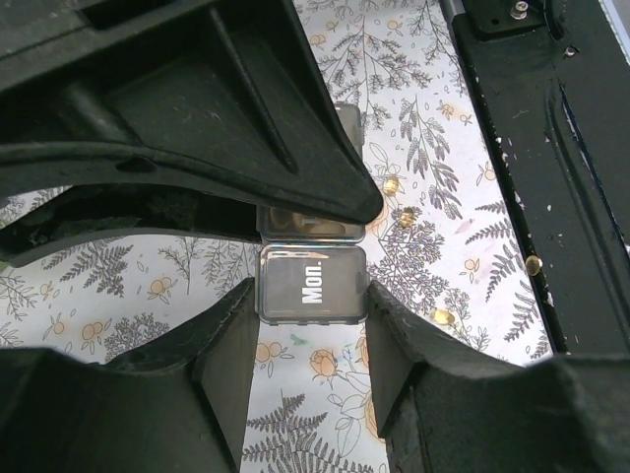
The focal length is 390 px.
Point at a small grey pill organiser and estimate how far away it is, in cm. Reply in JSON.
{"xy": [311, 276], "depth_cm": 13.5}
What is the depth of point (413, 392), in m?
0.076
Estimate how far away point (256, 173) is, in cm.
10.8
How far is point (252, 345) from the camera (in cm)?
12.8
